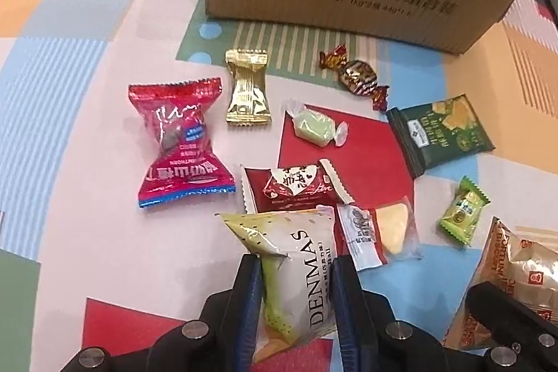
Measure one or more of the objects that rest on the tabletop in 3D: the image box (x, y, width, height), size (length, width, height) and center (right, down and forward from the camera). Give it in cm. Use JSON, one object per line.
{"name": "pink snack packet", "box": [129, 77, 107, 130], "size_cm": [6.6, 5.6, 3.3], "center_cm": [-5.9, -2.5, 19.9]}
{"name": "green snack packet", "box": [439, 176, 51, 69], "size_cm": [4.3, 2.9, 1.5], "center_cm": [13.2, 2.0, 22.4]}
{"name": "brown twist-wrapped candy", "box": [320, 44, 69, 68], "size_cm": [5.9, 2.0, 1.9], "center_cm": [5.4, -7.7, 23.9]}

